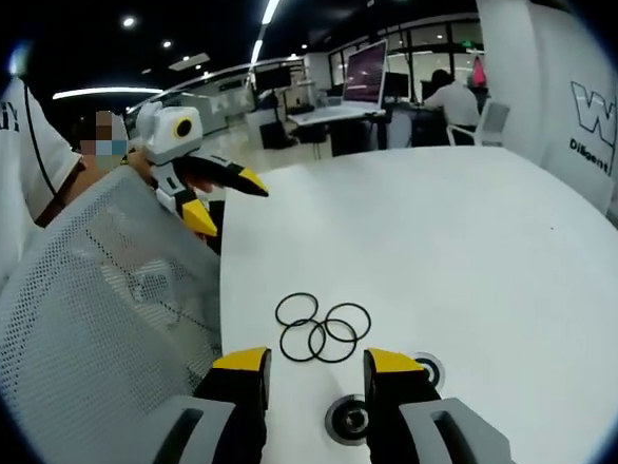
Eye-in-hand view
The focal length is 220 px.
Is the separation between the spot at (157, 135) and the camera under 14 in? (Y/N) Y
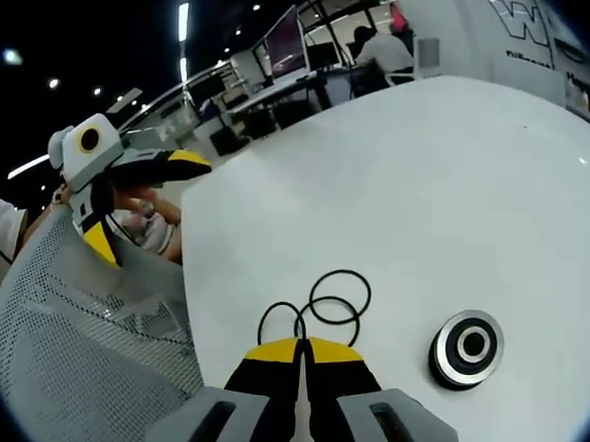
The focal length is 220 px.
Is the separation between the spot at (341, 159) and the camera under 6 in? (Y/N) N
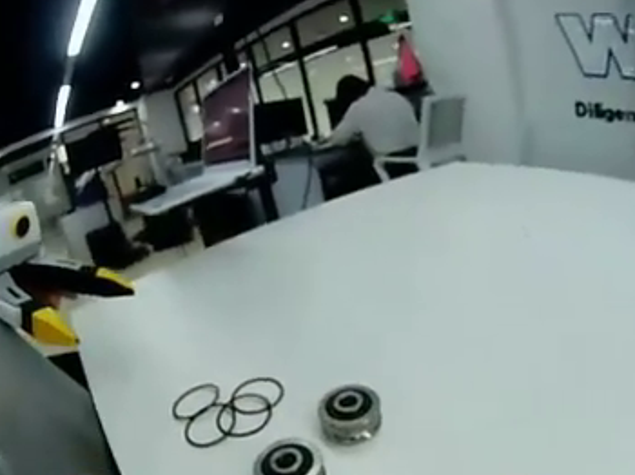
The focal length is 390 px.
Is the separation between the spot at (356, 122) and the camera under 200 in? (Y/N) Y
